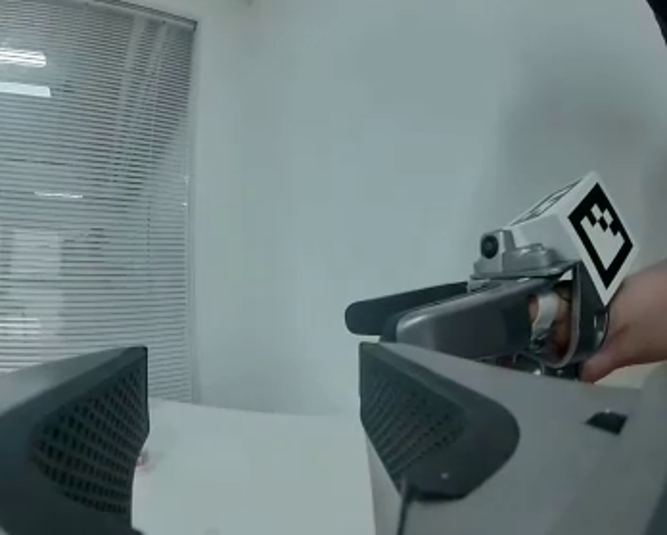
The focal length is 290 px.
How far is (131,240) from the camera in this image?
81.5 cm

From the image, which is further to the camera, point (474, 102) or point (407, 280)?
point (407, 280)

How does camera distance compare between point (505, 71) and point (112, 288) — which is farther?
point (112, 288)

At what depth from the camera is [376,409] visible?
9.6 cm

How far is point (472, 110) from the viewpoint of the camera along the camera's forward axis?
531 millimetres

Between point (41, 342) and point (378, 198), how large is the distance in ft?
3.630

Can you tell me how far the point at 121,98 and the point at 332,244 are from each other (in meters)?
0.894

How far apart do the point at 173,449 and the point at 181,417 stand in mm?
143

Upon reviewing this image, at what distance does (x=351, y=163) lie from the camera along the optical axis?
0.743 metres

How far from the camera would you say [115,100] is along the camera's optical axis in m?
0.706

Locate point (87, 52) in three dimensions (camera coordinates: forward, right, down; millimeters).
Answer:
(596, -848, -733)

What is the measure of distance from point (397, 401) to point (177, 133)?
1.123 m

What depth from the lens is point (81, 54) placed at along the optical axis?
58.4cm

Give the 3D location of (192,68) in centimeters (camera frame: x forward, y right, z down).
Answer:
(88.4, -54.6, -79.4)

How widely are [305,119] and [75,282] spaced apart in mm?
923

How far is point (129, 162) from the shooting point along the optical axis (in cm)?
77.5

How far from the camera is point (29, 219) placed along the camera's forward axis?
58.1 centimetres

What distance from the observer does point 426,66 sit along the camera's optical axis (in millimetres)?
575

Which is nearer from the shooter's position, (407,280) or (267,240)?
(407,280)

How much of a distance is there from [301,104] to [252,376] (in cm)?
99.2

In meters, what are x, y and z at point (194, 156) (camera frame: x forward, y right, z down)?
(0.934, -0.513, -0.407)
